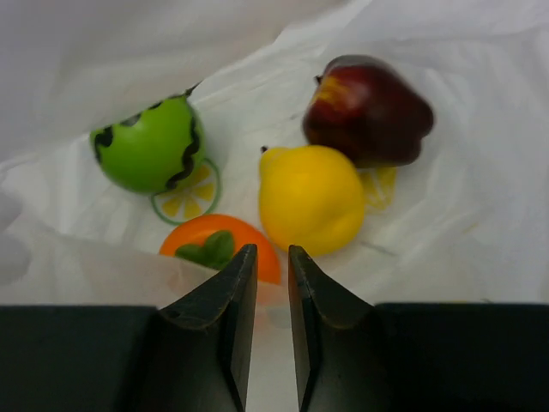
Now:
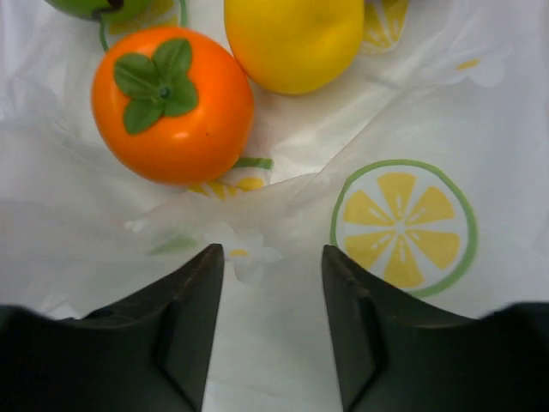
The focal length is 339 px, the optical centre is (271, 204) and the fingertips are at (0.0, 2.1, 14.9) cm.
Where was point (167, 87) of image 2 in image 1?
[215, 265]
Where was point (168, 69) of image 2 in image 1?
[216, 253]
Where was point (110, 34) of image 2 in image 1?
[159, 198]
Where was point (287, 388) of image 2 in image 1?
out of view
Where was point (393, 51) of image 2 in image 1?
[387, 214]
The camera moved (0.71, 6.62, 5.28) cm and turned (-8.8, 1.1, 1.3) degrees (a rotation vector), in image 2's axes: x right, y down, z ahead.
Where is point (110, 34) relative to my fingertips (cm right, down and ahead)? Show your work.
Match in image 1: (159, 198)
Lens distortion: small
Corrected for the turn = (159, 198) rotated by (8.8, -1.1, -1.3) degrees = (149, 148)
Parallax in y = 148 − 34 = 114 px
Pixels from centre = 148 − 204 = -56 px
Depth = (focal length × move down − pixels from centre × move ahead) / parallax = (339 × 6.62 − (-56) × 5.28) / 114 = (2244.18 − (-295.68)) / 114 = 2539.86 / 114 = 22.3 cm
Right of the camera ≈ -10.8 cm
Down from the camera ≈ -11.3 cm
Offset = (right, down, depth) − fingertips = (-10.8, -11.3, 22.3) − (0.0, 2.1, 14.9) = (-10.8, -13.4, 7.4) cm
Between the fingers? no
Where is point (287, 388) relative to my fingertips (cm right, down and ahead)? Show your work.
Match in image 1: out of view, so can't triangulate
Estimated depth ≈ 18.3 cm
Right of the camera = (x − centre x) × depth / focal length = (287 − 271) × 18.3 / 339 = 0.9 cm
Down from the camera = (y − centre y) × depth / focal length = (388 − 204) × 18.3 / 339 = 9.9 cm
Offset = (right, down, depth) − fingertips = (0.9, 9.9, 18.3) − (0.0, 2.1, 14.9) = (0.9, 7.8, 3.4) cm
Between the fingers? no
